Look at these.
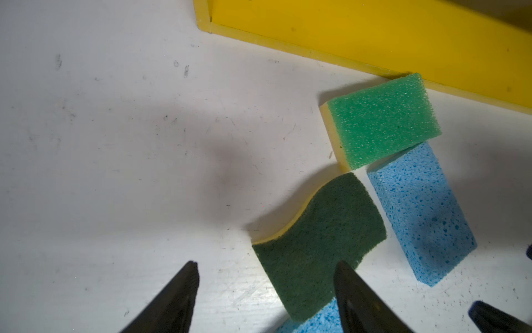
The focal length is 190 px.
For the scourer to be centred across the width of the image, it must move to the left.
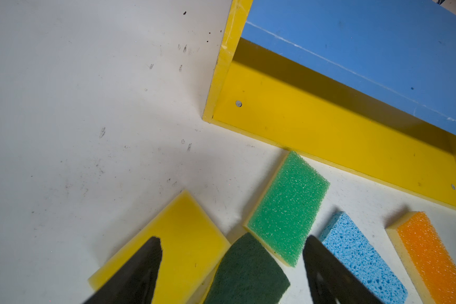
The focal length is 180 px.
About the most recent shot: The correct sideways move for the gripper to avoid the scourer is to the left.
